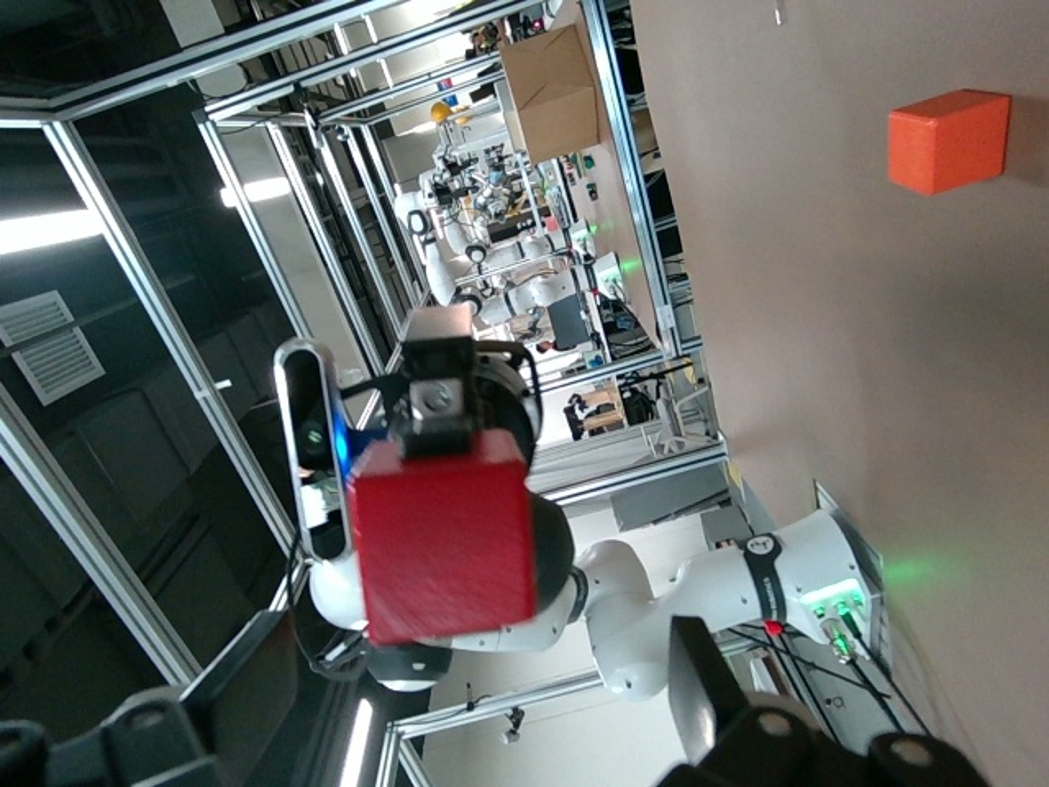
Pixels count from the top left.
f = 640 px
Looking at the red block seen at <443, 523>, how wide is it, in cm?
6.6 cm

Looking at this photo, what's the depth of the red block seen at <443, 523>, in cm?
23.4 cm

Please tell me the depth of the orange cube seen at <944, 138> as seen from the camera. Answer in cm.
40.1 cm

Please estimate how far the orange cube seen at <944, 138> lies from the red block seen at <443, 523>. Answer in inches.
15.8 in

